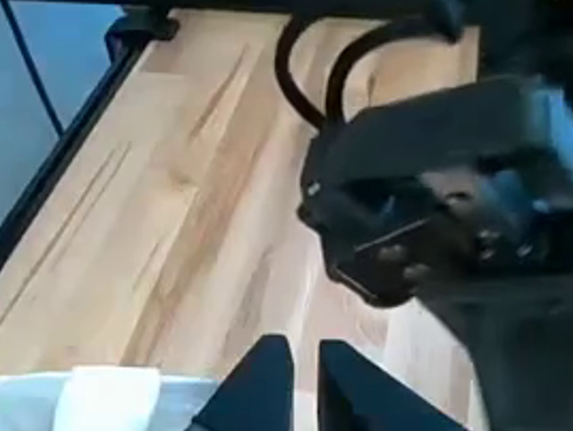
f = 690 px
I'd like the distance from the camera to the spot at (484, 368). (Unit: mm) 198 mm from the camera.
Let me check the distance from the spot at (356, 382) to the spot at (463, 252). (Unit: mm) Straight line: 124 mm.
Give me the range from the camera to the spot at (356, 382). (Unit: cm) It's roughly 8.6 cm from the lens.
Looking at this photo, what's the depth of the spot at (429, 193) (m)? Estimated at 0.165 m.
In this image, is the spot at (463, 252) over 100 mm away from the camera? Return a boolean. true
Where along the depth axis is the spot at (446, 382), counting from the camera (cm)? 33.8 cm from the camera.
